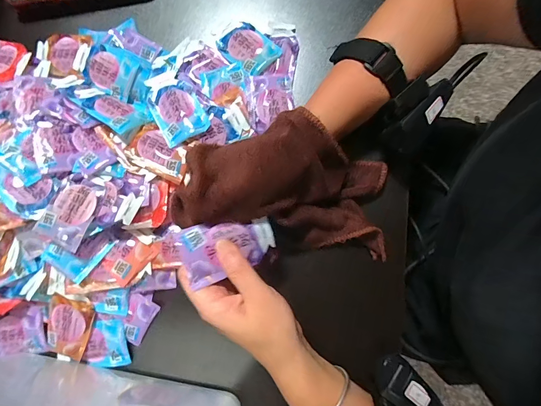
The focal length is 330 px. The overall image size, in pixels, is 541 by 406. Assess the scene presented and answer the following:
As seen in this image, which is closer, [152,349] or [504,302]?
[504,302]

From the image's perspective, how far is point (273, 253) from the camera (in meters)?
0.298

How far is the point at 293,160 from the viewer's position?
26.6cm

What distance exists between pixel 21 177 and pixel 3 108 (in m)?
0.097

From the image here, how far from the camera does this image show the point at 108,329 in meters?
0.329

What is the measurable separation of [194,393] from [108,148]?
24.8 cm

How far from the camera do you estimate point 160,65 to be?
0.356 metres

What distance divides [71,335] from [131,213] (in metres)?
0.138

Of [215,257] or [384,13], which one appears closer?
[215,257]

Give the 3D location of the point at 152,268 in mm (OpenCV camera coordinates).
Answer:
(-119, 66, 331)

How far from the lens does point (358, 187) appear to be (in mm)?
321

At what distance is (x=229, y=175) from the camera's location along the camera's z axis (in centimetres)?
26.3

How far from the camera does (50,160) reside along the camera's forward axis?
0.321m

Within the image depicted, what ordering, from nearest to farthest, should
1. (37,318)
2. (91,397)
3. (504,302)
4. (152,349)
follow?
(504,302), (91,397), (37,318), (152,349)

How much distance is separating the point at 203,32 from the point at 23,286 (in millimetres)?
325

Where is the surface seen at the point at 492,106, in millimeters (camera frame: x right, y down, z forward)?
(736, -320, 1094)

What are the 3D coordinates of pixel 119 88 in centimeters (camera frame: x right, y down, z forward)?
(-16.0, -12.1, 35.0)

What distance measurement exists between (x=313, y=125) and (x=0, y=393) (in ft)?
1.197

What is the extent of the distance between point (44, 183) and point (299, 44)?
294 millimetres

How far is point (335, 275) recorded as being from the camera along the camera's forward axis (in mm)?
427

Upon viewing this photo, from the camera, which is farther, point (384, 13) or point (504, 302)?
point (384, 13)

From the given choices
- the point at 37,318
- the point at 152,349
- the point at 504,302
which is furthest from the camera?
the point at 152,349

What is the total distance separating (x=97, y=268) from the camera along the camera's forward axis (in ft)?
1.054
